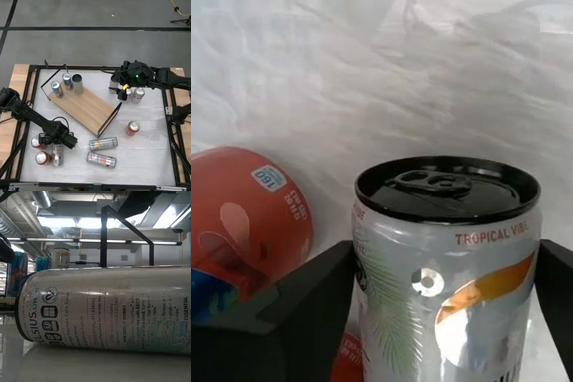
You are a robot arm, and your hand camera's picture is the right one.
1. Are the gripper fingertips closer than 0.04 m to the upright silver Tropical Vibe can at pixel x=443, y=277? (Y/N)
Y.
